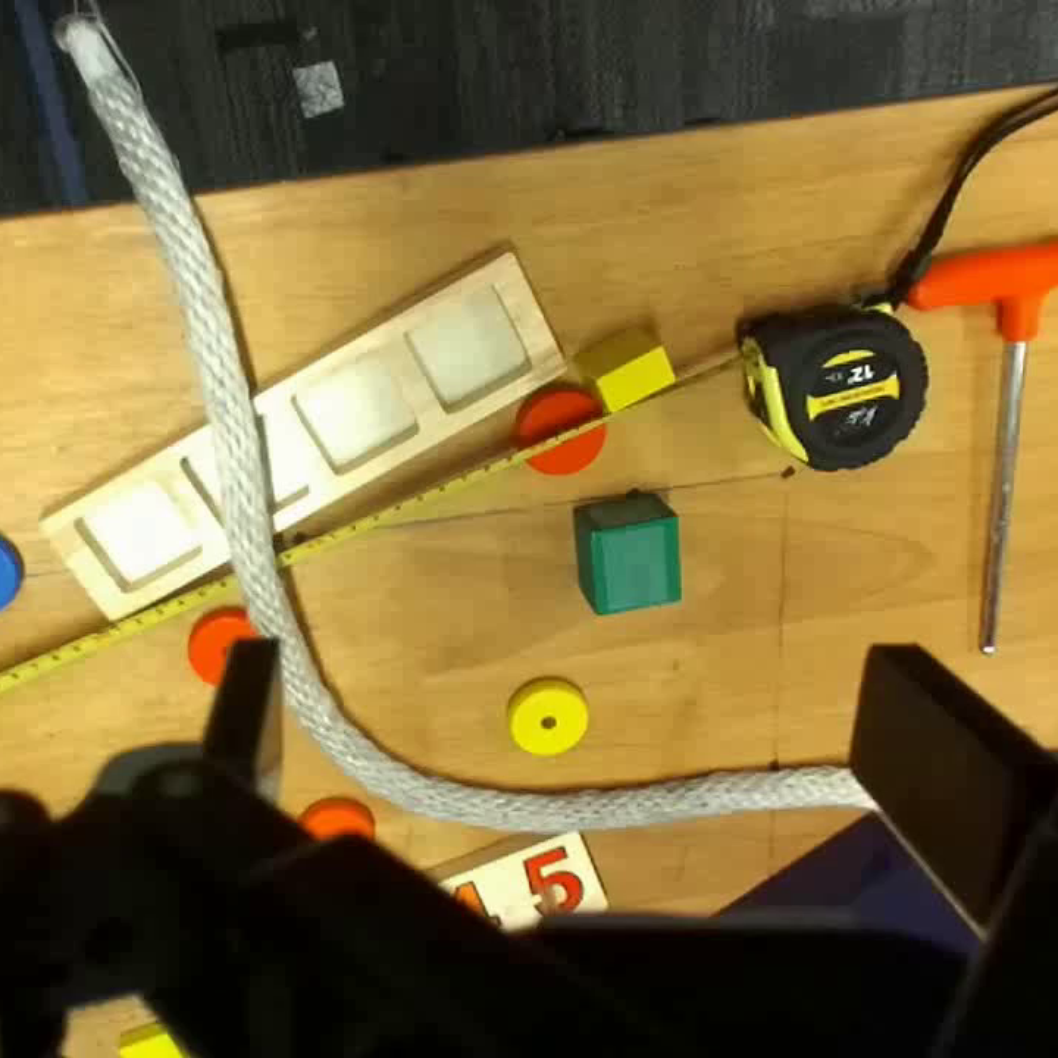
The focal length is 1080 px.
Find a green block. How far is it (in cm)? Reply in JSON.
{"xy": [625, 526], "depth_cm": 43.4}
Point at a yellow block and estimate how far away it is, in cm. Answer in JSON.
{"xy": [625, 365], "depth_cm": 40.4}
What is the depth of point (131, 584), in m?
0.45
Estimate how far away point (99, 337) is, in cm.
41.3
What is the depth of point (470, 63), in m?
1.22
